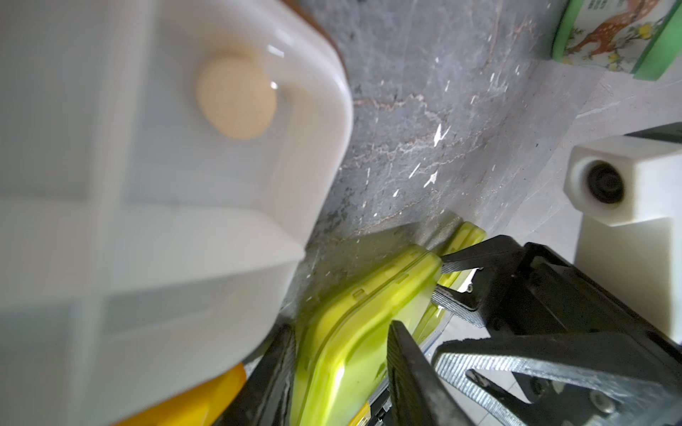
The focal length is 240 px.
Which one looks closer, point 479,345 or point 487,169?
point 479,345

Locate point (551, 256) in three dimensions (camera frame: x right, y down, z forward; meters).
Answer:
(0.135, 0.032, 0.152)

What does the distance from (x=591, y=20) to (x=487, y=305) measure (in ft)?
0.555

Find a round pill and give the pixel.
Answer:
[236, 98]

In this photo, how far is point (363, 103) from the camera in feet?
0.211

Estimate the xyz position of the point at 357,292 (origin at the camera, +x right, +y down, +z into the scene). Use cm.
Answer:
(0.7, 3.6, 10.4)

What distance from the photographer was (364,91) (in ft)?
0.204

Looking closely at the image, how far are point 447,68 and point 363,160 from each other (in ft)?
0.144

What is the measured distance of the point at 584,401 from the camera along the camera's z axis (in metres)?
0.103

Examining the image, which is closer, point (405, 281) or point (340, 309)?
point (340, 309)

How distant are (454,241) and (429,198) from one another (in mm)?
101

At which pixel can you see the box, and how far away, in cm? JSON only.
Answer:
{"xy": [343, 350], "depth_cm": 8.4}

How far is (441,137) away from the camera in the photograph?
0.346ft

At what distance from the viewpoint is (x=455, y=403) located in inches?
2.44

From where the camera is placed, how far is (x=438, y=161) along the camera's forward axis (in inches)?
4.54

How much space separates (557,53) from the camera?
0.150 metres

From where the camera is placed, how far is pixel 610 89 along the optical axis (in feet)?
1.437

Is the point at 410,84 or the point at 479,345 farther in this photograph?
the point at 479,345

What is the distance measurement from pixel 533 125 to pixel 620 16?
0.114 metres
